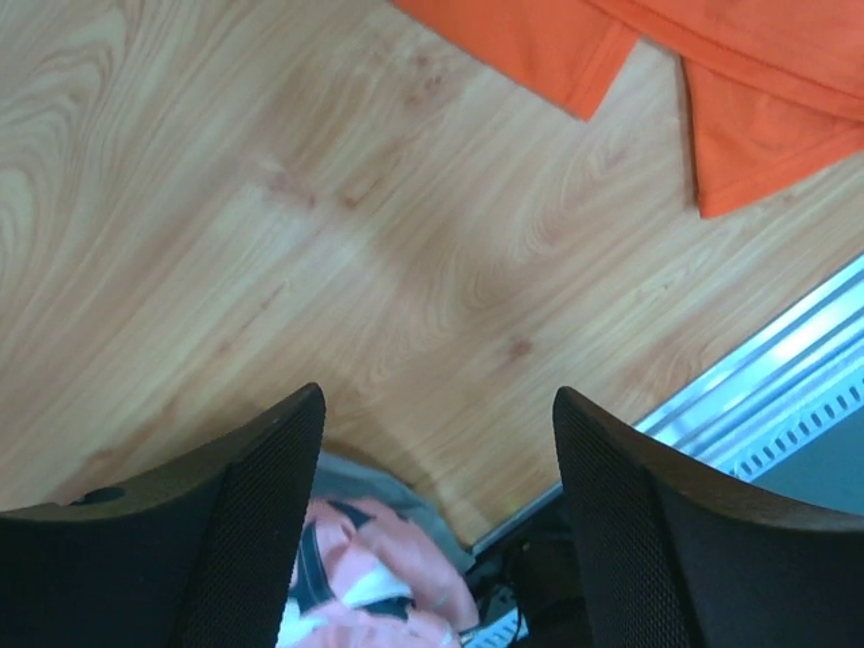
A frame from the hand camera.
Is the orange garment at (775, 68) to the gripper's left or to its right? -> Going by the photo, right.
Straight-line distance, gripper fingertips to the pink patterned garment at (373, 583)? -> Estimated at 14.8 cm.
Estimate how far the grey garment at (340, 478) sits to the left or right of the gripper tips. -> About 5.9 cm to the left.
remaining TCP advance to the orange garment at (775, 68)? -> Estimated 19.3 cm.
